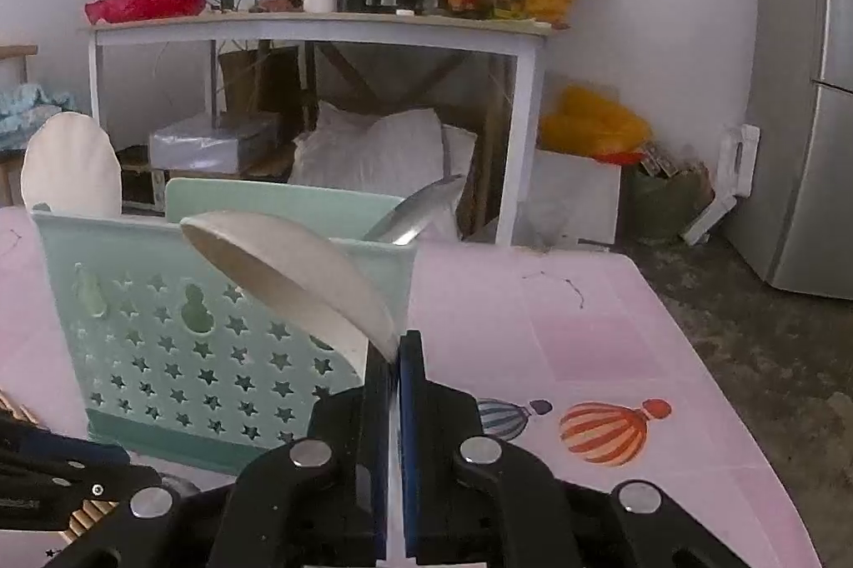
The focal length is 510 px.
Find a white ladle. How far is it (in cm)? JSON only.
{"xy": [296, 286], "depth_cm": 11.2}
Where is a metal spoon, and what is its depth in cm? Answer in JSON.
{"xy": [419, 211], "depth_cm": 20.3}
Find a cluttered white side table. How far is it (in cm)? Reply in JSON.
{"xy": [312, 27], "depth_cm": 93.9}
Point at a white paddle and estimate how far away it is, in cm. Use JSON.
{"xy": [70, 168], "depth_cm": 23.3}
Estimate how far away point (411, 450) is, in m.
0.087
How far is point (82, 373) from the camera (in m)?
0.234
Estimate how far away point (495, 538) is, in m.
0.067
